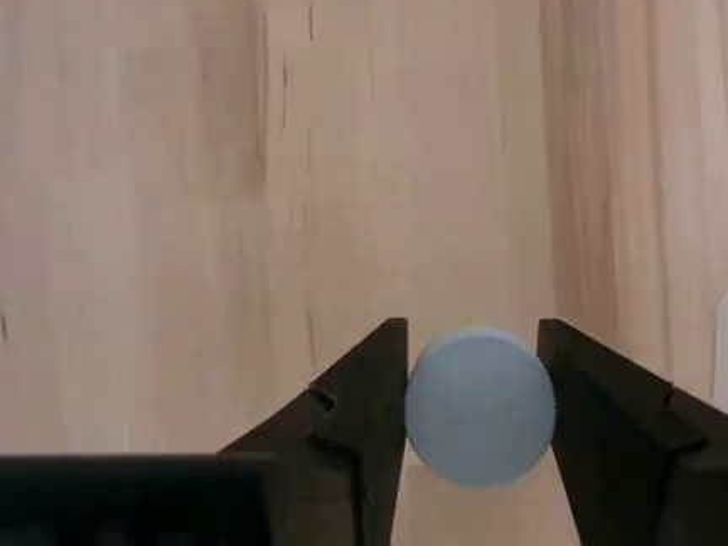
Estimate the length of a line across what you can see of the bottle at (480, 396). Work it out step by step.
Physical size ≈ 2.7 cm
Edges: (480, 329), (480, 487)
Size in the image = 487 - 329 = 158 px
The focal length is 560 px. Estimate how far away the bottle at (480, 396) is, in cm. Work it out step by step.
Depth = focal length · physical size / size in the image = 560 · 2.7 / 158 = 9.6 cm
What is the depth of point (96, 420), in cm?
19.1
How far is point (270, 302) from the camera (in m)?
0.204
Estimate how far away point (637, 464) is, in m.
0.067
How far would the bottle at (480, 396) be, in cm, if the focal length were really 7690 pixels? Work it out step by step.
Depth = focal length · physical size / size in the image = 7690 · 2.7 / 158 = 131.4 cm
